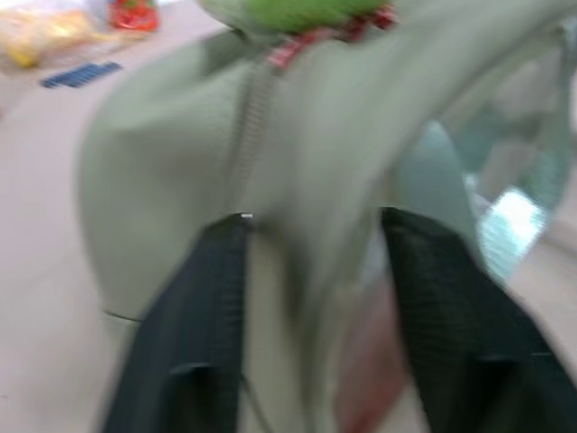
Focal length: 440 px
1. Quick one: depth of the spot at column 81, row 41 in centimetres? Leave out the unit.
51.5
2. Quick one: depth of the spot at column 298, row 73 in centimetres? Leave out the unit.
11.6
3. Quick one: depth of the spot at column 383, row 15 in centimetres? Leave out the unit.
12.5
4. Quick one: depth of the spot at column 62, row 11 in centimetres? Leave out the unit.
51.5
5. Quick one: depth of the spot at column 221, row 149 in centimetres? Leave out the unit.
11.7
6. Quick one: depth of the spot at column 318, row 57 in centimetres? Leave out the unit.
11.7
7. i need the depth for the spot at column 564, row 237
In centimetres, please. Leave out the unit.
27.7
